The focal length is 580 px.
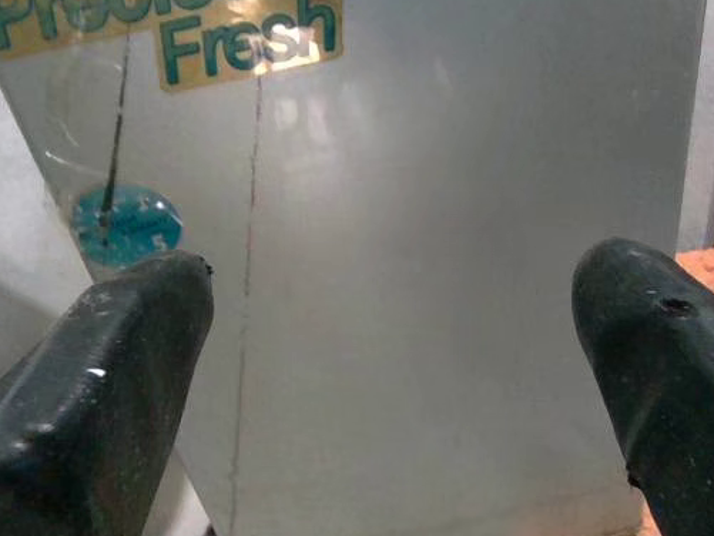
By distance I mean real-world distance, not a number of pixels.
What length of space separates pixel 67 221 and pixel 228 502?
330 millimetres

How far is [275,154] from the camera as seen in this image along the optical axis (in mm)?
382

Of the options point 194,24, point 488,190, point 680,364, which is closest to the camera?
point 680,364

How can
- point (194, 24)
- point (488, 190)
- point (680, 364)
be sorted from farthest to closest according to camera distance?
point (488, 190) > point (194, 24) > point (680, 364)

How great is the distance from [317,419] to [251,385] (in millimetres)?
69

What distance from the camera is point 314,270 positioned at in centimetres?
43.4

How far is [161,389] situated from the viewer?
0.260 feet

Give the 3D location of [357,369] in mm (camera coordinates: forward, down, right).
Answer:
(489, 86, 0)

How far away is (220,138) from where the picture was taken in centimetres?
37.4

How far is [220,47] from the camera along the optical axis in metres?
0.34

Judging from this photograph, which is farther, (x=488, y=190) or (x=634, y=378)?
(x=488, y=190)

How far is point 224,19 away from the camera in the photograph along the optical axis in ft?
1.10

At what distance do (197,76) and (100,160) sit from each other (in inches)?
3.55

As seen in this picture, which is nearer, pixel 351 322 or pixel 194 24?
pixel 194 24

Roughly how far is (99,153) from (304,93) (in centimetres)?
14.2

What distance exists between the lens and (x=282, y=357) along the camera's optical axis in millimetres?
477

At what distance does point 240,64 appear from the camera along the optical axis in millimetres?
349

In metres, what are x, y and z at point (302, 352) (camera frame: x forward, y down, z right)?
(0.476, 0.069, -0.044)

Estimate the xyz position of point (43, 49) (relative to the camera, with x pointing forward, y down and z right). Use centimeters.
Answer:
(34.1, -13.2, -19.0)

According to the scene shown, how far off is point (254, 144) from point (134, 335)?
1.055 feet

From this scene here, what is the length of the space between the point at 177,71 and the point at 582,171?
284 mm

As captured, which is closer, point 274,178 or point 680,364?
point 680,364

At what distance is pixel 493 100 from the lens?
37.7cm
